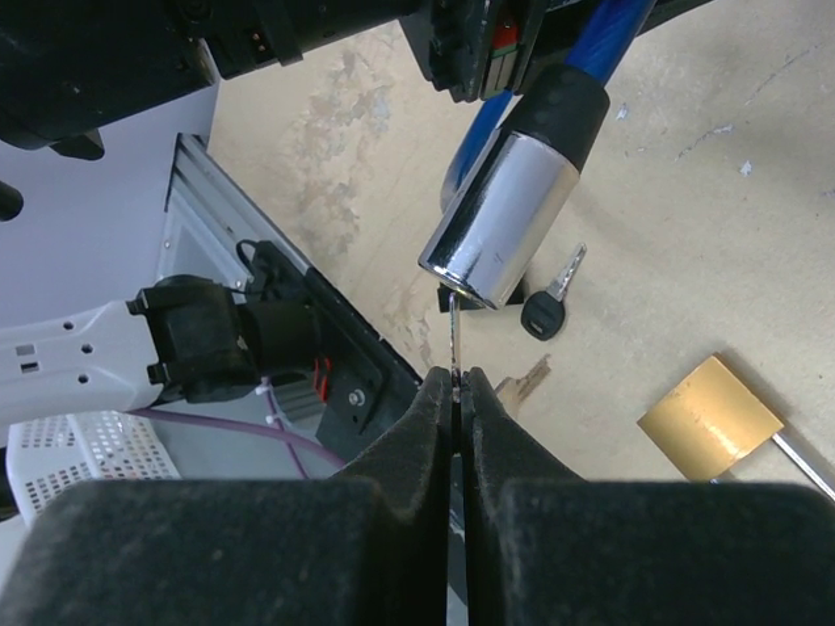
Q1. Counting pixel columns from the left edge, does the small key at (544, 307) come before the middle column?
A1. No.

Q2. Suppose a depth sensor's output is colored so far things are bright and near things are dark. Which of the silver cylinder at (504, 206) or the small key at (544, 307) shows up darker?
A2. The silver cylinder.

